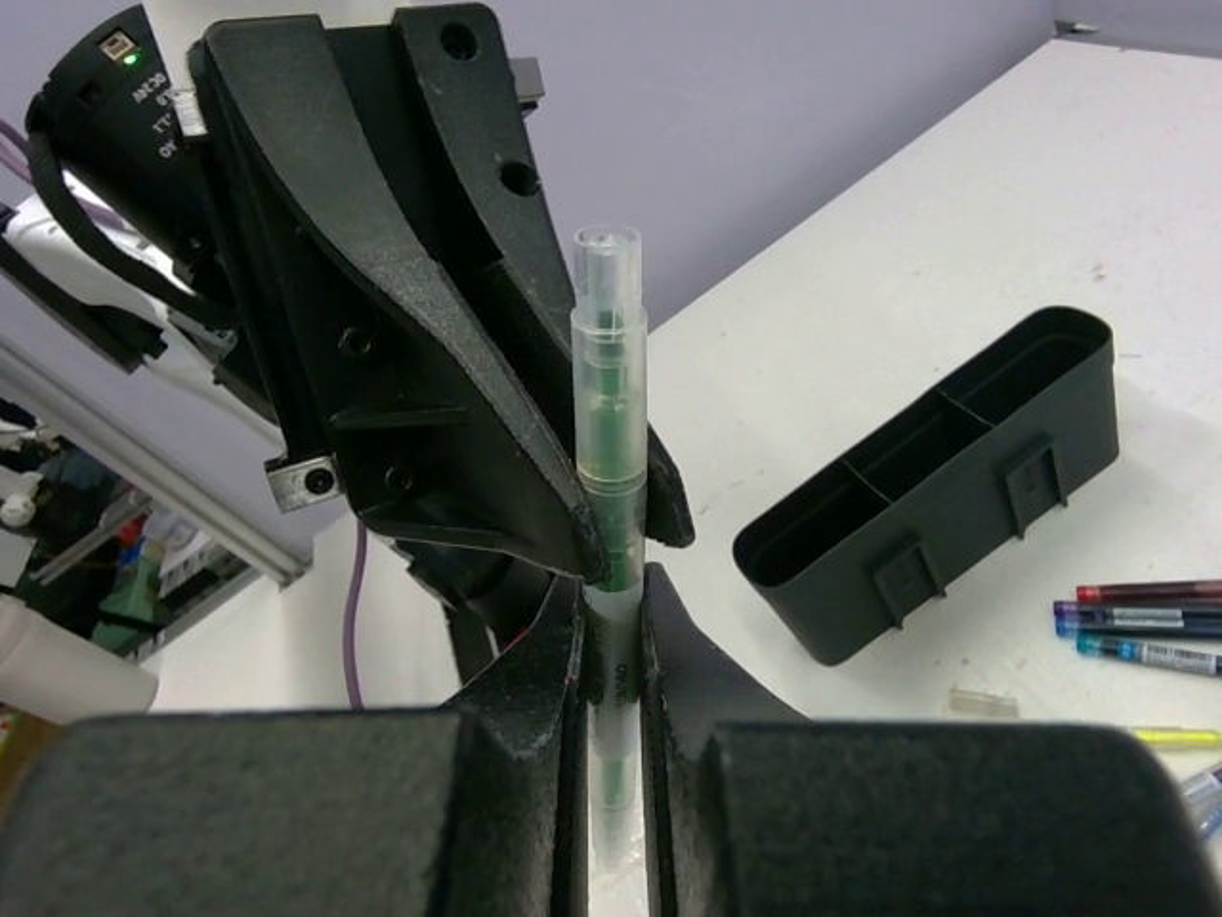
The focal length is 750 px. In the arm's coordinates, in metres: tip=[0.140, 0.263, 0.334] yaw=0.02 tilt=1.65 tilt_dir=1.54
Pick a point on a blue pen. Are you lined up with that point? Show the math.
Blue pen: pixel (1110, 648)
Spot straight below the gripper: (619, 560)
Error right in the picture ≈ 0.115 m
Error up in the picture ≈ 0.118 m (as if seen from straight overhead; perspective puts the point's pixel below the landing spot)
Picture right, in the arm's axes = (cos(yaw), sin(yaw)) = (cos(0.02), sin(0.02)) = (1.000, 0.020)
Picture up, in the arm's axes = (-sin(yaw), cos(yaw)) = (-0.020, 1.000)
Move = error right × picture right + error up × picture up = 0.115 × (1.000, 0.020) + 0.118 × (-0.020, 1.000) = (0.113, 0.120) m
Target = tip + move = (0.140, 0.263) + (0.113, 0.120) = (0.253, 0.383) m
Distance to move = √(0.113² + 0.120²) = 0.165 m
Lined up (within 0.02 m)? 0.165 ≥ 0.02, so no
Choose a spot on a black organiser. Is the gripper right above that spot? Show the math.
Black organiser: pixel (995, 447)
Spot straight below the gripper: (619, 560)
Error right in the picture ≈ 0.100 m
Error up in the picture ≈ 0.203 m
Picture right, in the arm's axes = (cos(yaw), sin(yaw)) = (cos(0.02), sin(0.02)) = (1.000, 0.020)
Picture up, in the arm's axes = (-sin(yaw), cos(yaw)) = (-0.020, 1.000)
Move = error right × picture right + error up × picture up = 0.100 × (1.000, 0.020) + 0.203 × (-0.020, 1.000) = (0.096, 0.205) m
Target = tip + move = (0.140, 0.263) + (0.096, 0.205) = (0.236, 0.468) m
Distance to move = √(0.096² + 0.205²) = 0.226 m
Lined up (within 0.02 m)? 0.226 ≥ 0.02, so no
